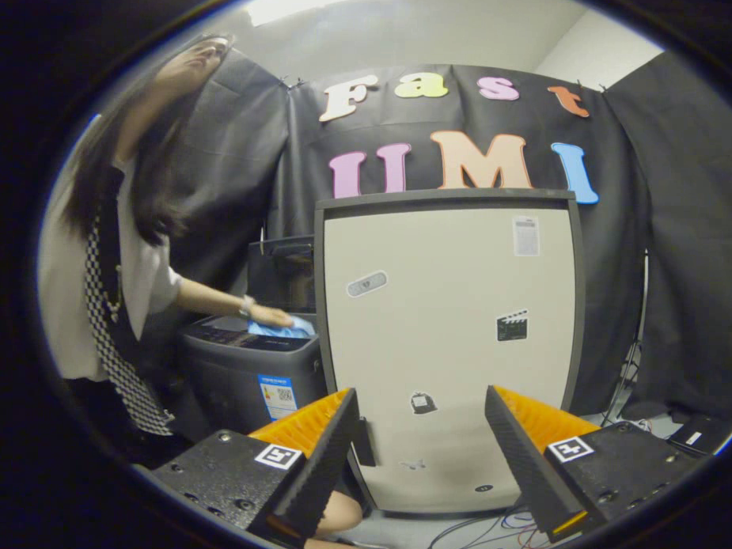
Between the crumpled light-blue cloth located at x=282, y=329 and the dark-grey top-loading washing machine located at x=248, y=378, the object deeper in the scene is the crumpled light-blue cloth.
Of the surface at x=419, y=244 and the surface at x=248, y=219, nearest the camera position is the surface at x=419, y=244.
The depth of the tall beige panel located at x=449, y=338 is 266 mm.
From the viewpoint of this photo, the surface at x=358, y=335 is 292 mm away.
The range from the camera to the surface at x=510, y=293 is 248 mm.
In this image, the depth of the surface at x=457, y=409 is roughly 263 mm.
